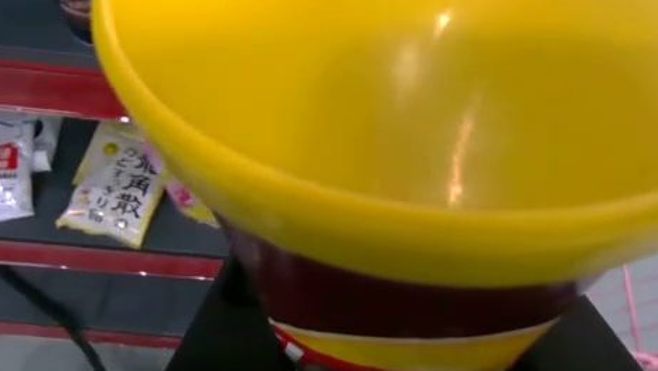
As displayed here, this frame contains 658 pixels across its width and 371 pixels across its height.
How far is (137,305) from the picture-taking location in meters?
1.062

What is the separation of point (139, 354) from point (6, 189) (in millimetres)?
538

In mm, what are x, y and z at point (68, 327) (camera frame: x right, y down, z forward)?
(-573, 314, 1041)

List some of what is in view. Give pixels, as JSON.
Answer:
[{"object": "yellow lid", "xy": [457, 85]}]

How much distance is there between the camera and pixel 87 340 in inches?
41.83

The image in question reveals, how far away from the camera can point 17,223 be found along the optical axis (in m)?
0.716

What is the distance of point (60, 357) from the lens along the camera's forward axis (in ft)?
3.487

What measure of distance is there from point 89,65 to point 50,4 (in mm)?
73

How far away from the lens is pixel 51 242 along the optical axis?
0.708 m

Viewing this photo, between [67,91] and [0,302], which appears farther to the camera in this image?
[0,302]

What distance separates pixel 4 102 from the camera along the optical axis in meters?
0.361

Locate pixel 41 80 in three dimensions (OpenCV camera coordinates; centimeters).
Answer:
(-21.1, -7.8, 34.7)

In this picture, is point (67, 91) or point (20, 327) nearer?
point (67, 91)

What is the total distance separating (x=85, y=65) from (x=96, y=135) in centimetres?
46.7

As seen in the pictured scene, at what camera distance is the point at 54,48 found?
342 mm

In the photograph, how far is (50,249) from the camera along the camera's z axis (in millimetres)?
714

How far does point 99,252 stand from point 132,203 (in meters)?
0.088
